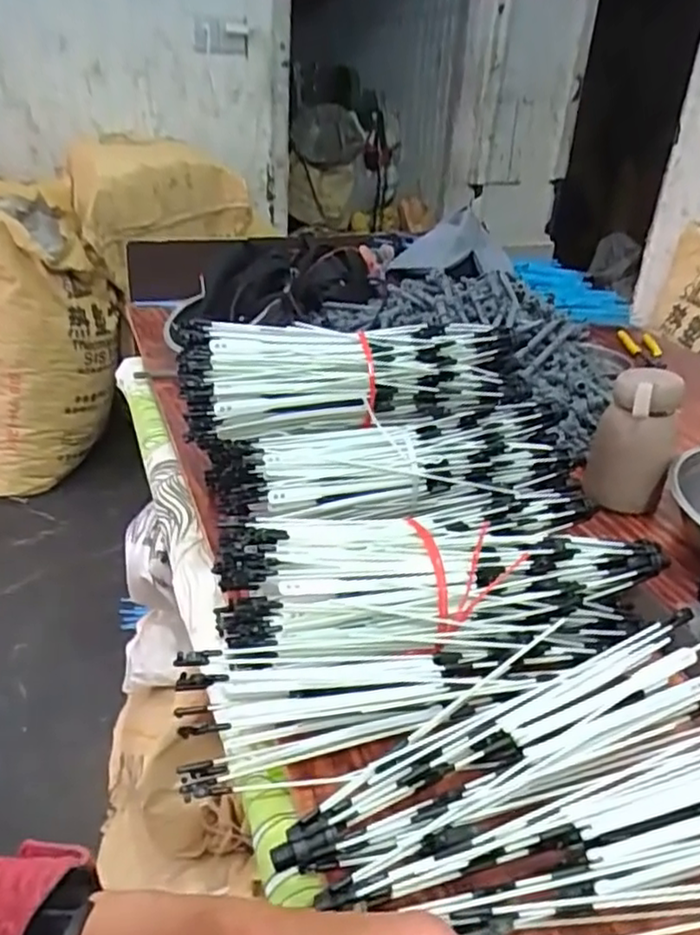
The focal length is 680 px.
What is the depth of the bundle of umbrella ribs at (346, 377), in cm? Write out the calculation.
Edge pixels: (177, 371), (513, 371)
True size: about 31.4 cm
Size in the image = 513 - 177 = 336 px
Depth = focal length * true size / size in the image = 680 * 31.4 / 336 = 63.5 cm
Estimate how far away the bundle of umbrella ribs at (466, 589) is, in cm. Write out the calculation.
Edge pixels: (221, 586), (664, 566)
True size: about 33.3 cm
Size in the image = sqrt((664 - 221)^2 + (586 - 566)^2) = 443 px
Depth = focal length * true size / size in the image = 680 * 33.3 / 443 = 51.1 cm
